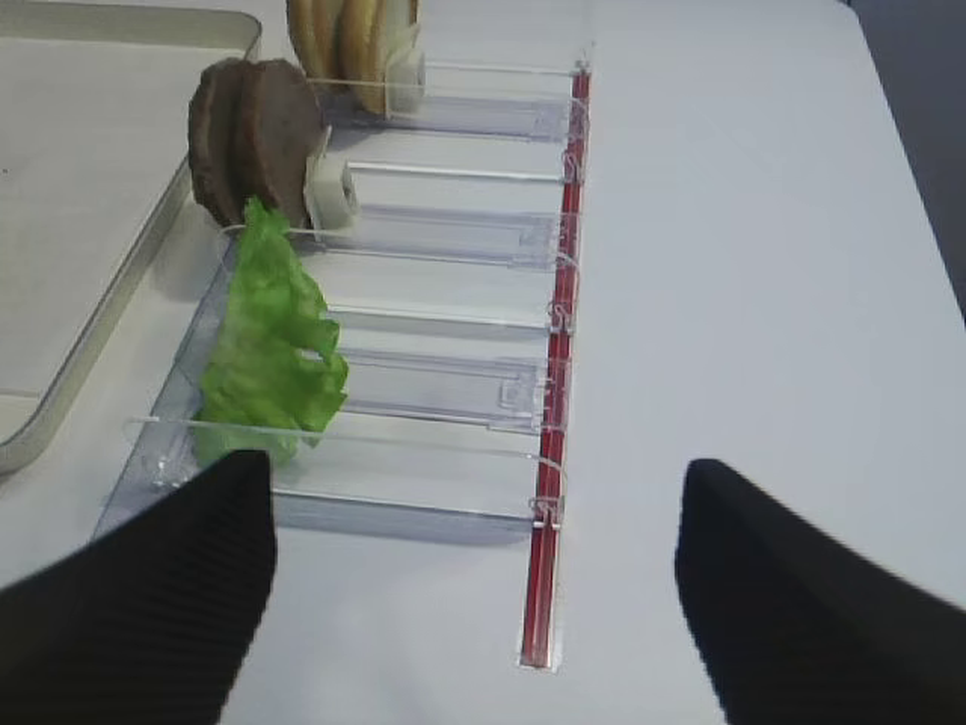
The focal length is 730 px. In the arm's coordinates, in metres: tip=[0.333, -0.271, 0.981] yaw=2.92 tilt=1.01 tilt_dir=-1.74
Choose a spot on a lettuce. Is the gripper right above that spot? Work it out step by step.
Lettuce: pixel (276, 373)
Where the gripper would land: (525, 705)
Gap right in the picture ≈ -0.094 m
Gap up in the picture ≈ 0.113 m
Picture right, in the arm's axes = (cos(yaw), sin(yaw)) = (cos(2.92), sin(2.92)) = (-0.976, 0.220)
Picture up, in the arm's axes = (-sin(yaw), cos(yaw)) = (-0.220, -0.976)
Move = gap right × picture right + gap up × picture up = -0.094 × (-0.976, 0.220) + 0.113 × (-0.220, -0.976) = (0.067, -0.131) m
New position = tip + move = (0.333, -0.271) + (0.067, -0.131) = (0.400, -0.402) m
Distance to move = √(0.067² + (-0.131)²) = 0.147 m
Lined up (within 0.02 m)? 0.147 ≥ 0.02, so no
